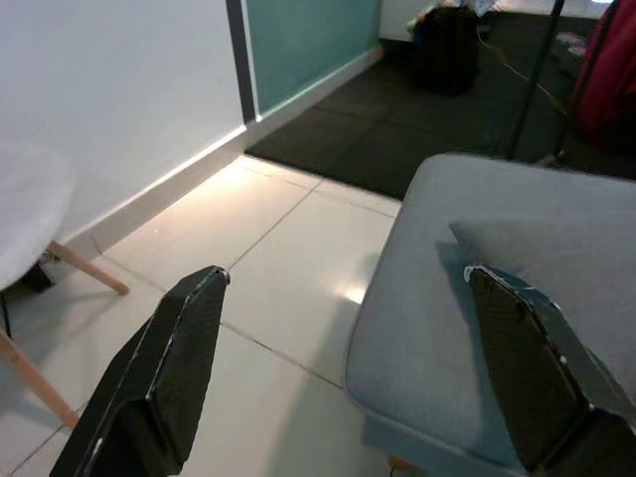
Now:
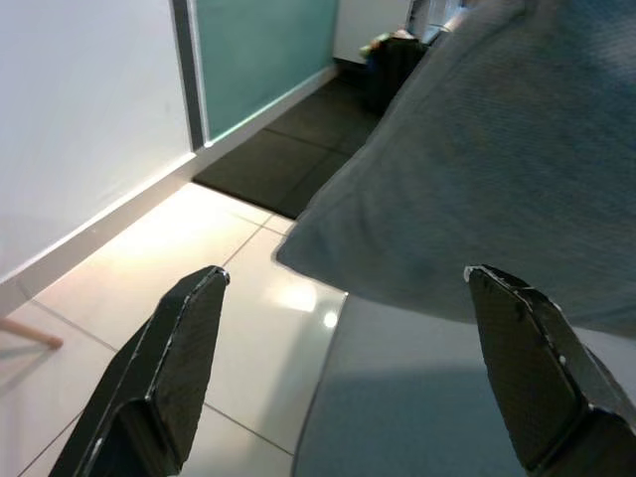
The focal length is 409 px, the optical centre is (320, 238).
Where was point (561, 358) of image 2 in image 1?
on the gripper
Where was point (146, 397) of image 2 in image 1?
on the gripper
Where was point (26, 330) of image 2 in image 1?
[98, 274]
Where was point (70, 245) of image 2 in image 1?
[135, 207]
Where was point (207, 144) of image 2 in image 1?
[258, 118]
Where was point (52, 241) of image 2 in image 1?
[119, 202]
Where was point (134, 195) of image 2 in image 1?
[192, 163]
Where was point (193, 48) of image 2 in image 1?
[243, 21]
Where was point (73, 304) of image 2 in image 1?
[137, 258]
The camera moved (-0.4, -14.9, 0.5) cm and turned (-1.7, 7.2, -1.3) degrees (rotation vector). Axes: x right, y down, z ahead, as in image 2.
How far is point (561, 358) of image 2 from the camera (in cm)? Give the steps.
In image 1: it moves with the camera, so can't triangulate
Depth by eye ≈ 7.3 cm
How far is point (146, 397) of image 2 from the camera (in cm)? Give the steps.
In image 1: it moves with the camera, so can't triangulate
Depth by eye ≈ 6.6 cm
